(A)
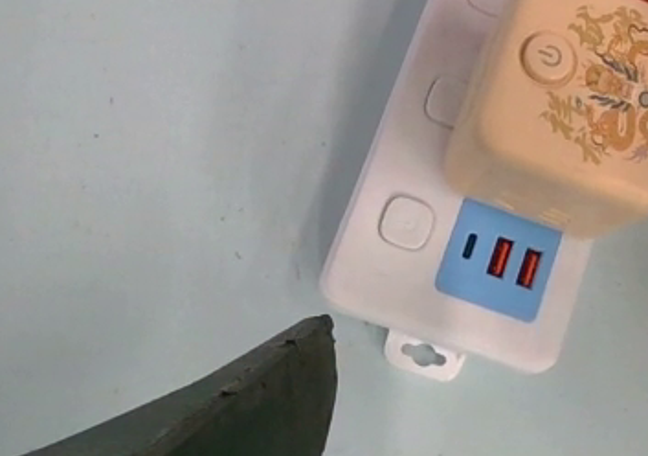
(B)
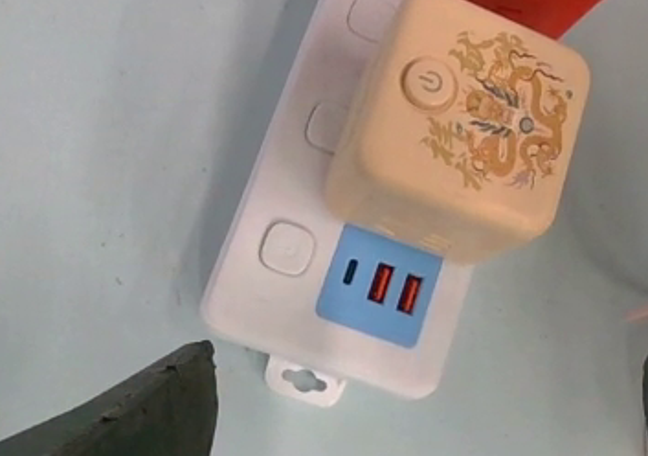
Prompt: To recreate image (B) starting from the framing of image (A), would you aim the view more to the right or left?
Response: right

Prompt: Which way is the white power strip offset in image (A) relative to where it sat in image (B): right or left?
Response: right

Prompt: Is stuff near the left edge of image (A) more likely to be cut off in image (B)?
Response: yes

